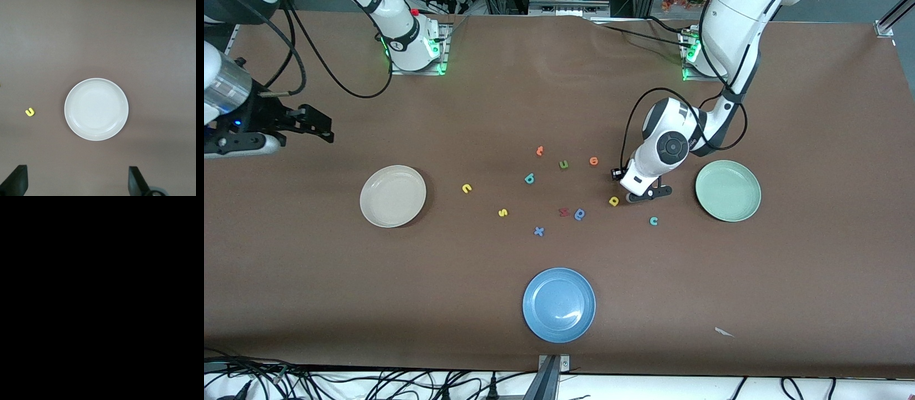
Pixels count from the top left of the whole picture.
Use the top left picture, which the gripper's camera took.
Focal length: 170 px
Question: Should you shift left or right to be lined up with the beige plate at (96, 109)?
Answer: My answer: right.

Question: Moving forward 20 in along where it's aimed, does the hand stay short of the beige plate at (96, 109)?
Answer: no

